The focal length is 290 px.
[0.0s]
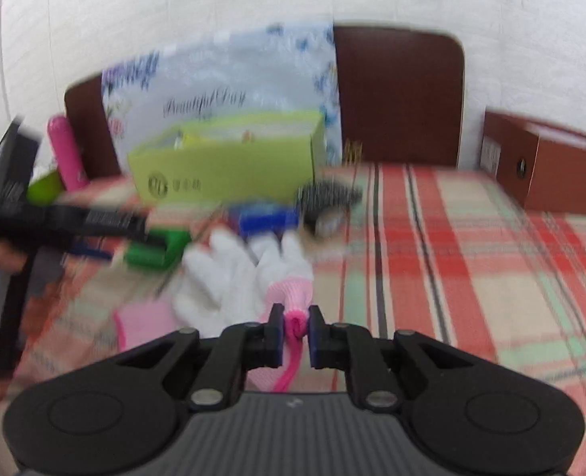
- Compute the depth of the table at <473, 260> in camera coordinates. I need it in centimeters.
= 26.5
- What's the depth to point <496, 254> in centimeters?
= 26.6
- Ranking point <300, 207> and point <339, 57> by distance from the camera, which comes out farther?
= point <339, 57>
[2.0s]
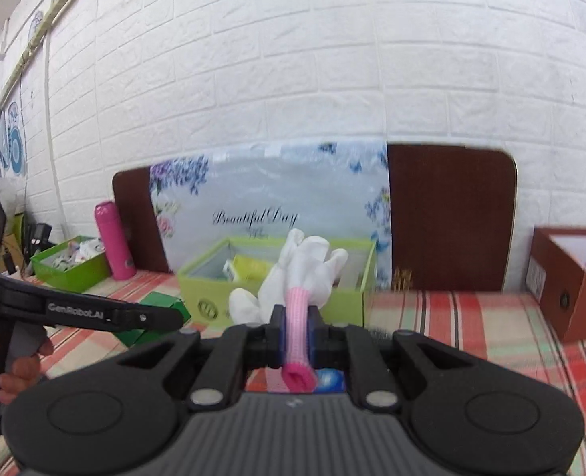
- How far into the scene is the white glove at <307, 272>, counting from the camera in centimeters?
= 14.9
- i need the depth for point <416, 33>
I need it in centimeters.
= 35.7
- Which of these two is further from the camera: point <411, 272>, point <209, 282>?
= point <411, 272>
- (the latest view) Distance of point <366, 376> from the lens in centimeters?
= 6.4
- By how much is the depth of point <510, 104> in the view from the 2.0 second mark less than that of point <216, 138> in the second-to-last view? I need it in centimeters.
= 16.5
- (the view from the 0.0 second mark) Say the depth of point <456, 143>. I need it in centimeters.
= 43.4
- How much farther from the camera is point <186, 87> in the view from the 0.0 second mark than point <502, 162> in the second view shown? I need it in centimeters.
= 10.5
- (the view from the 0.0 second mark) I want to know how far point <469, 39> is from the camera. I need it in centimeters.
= 35.0
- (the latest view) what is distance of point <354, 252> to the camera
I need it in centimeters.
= 48.2
